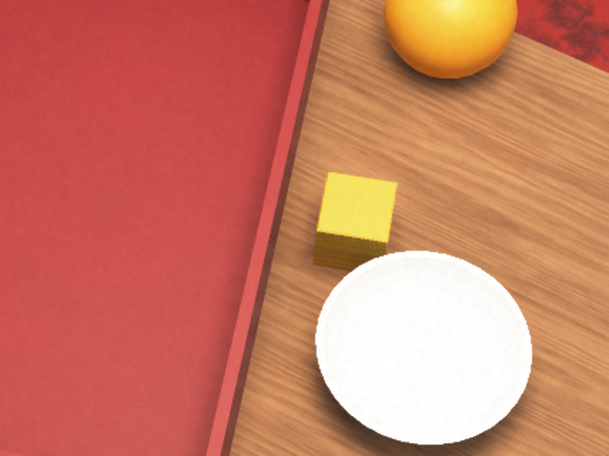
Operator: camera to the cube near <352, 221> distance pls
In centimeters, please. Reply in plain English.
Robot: The cube near <352, 221> is at a depth of 66.1 centimetres.
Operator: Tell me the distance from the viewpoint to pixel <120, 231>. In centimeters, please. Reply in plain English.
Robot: The depth of pixel <120, 231> is 68.6 centimetres.
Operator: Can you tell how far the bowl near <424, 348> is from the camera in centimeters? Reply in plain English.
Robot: The z-distance from the camera to the bowl near <424, 348> is 66.2 centimetres.
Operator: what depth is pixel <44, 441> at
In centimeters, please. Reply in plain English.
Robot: In camera coordinates, pixel <44, 441> has a depth of 63.1 centimetres.
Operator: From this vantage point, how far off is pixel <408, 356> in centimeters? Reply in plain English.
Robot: Pixel <408, 356> appears at a camera distance of 65.9 centimetres.
